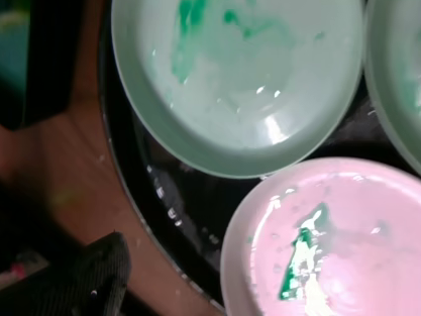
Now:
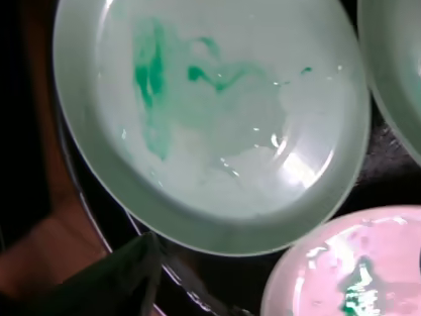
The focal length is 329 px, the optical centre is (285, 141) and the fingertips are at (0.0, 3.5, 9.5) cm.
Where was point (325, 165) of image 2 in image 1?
[311, 119]
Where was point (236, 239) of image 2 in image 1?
[223, 163]
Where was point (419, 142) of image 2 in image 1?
[390, 114]
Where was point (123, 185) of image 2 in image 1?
[142, 96]
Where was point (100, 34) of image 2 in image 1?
out of view
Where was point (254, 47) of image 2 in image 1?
[284, 8]
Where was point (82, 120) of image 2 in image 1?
[123, 32]
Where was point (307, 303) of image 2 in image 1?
[266, 234]
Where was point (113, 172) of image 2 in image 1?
[137, 83]
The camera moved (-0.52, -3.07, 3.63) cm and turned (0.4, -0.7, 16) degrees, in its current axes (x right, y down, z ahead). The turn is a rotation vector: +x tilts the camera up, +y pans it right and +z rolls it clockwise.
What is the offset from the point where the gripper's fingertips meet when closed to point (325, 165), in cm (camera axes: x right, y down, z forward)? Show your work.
Same point in image 1: (311, 119)
Lens distortion: small
Corrected for the turn = (311, 119) rotated by (-0.4, 0.7, -16) degrees = (308, 114)
Parallax in y = 114 - 165 = -51 px
Pixels from centre = 114 - 141 = -27 px
Depth = (focal length · move down - pixels from centre · move ahead) / parallax = (329 · (-3.07) - (-27) · 3.63) / (-51) = (-1010.03 - (-98.01)) / (-51) = -912.02 / (-51) = 17.9 cm
Right of the camera = (x - centre x) · depth / focal length = (325 - 285) · 17.9 / 329 = 2.2 cm
Down from the camera = (y - centre y) · depth / focal length = (165 - 141) · 17.9 / 329 = 1.3 cm
Offset = (right, down, depth) - fingertips = (2.2, 1.3, 17.9) - (0.0, 3.5, 9.5) = (2.2, -2.2, 8.4) cm
If I closed now, would that point be between the fingertips? no
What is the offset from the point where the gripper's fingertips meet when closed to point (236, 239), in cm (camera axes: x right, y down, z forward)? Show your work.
Same point in image 1: (223, 163)
Lens distortion: small
Corrected for the turn = (223, 163) rotated by (-0.4, 0.7, -16) degrees = (236, 181)
Parallax in y = 181 - 239 = -58 px
Pixels from centre = 181 - 141 = 40 px
Depth = (focal length · move down - pixels from centre · move ahead) / parallax = (329 · (-3.07) - 40 · 3.63) / (-58) = (-1010.03 - 145.2) / (-58) = -1155.23 / (-58) = 19.9 cm
Right of the camera = (x - centre x) · depth / focal length = (236 - 285) · 19.9 / 329 = -3.0 cm
Down from the camera = (y - centre y) · depth / focal length = (239 - 141) · 19.9 / 329 = 5.9 cm
Offset = (right, down, depth) - fingertips = (-3.0, 5.9, 19.9) - (0.0, 3.5, 9.5) = (-3.0, 2.4, 10.4) cm
If I closed now, would that point be between the fingertips? no
